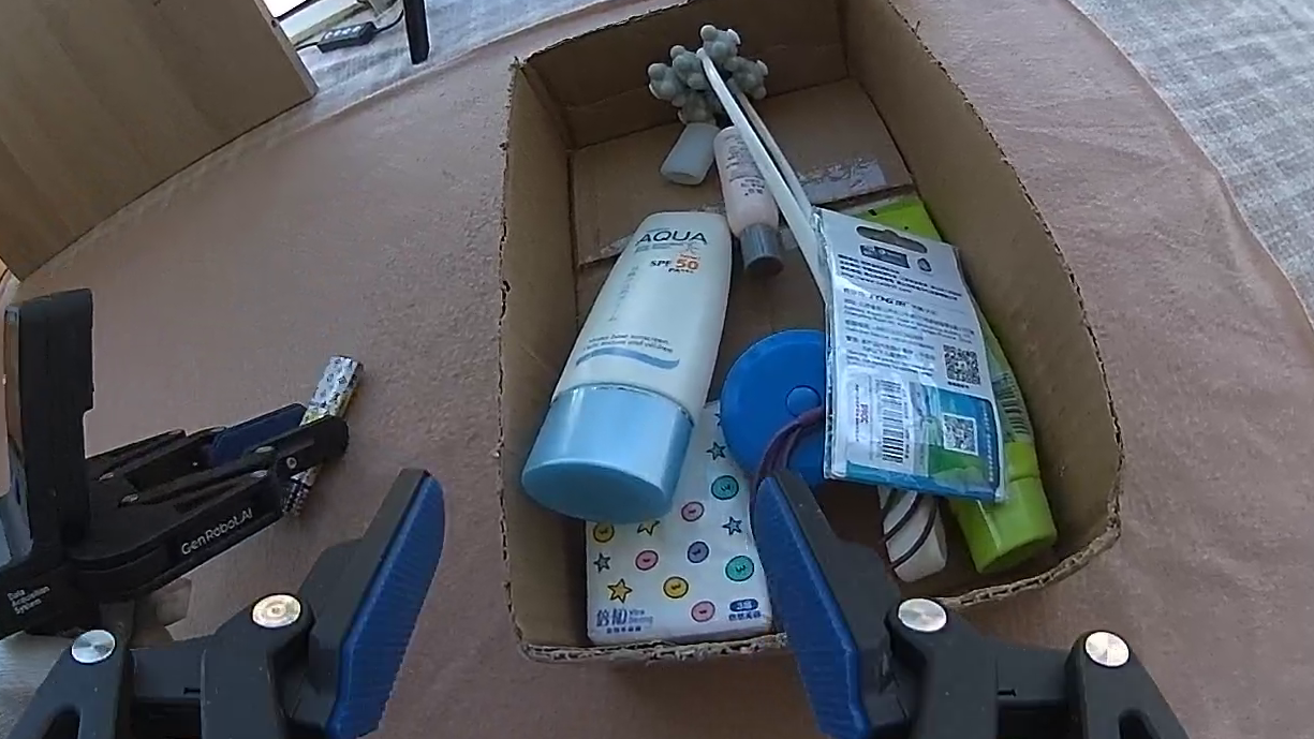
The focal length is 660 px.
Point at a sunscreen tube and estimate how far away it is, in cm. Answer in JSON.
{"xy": [607, 451], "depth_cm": 17.0}
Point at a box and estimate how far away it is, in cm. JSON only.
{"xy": [590, 141], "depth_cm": 33.3}
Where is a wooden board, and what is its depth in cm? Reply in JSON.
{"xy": [71, 34], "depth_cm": 42.6}
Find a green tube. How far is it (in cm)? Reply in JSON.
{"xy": [1013, 529], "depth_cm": 15.2}
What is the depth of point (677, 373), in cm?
19.0
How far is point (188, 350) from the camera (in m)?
0.38
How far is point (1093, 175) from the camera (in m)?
0.23
